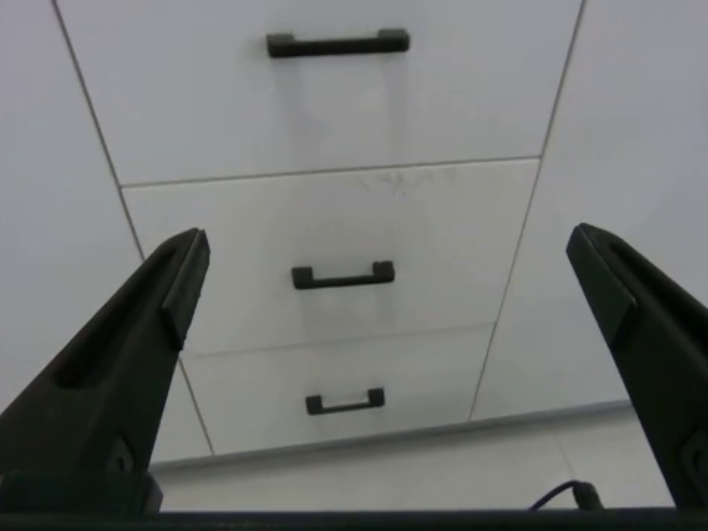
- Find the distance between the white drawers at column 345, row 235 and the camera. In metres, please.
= 0.469
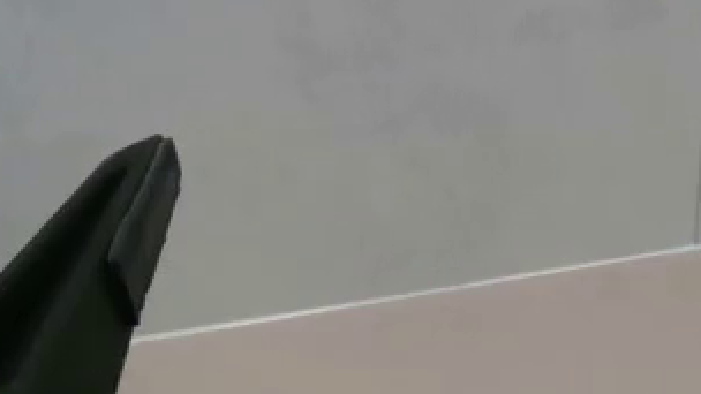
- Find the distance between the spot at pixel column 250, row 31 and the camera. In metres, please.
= 0.560
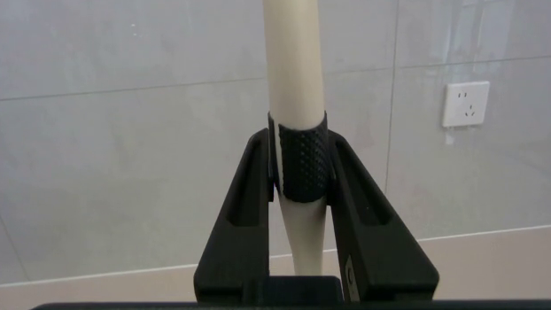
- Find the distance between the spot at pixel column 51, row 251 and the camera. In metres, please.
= 0.621
